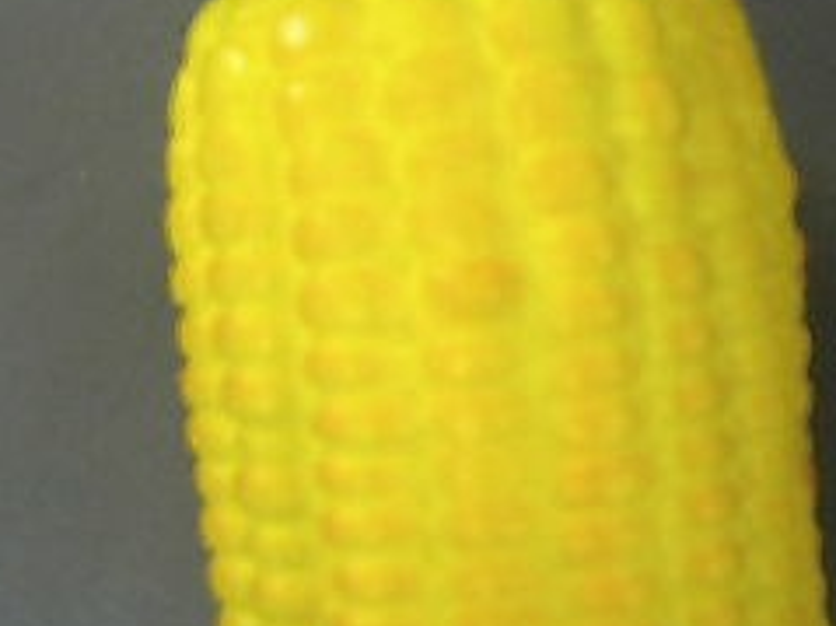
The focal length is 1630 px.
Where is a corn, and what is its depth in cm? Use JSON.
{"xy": [491, 260], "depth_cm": 11.9}
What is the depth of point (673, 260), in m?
0.12
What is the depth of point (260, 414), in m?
0.13
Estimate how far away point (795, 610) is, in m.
0.13
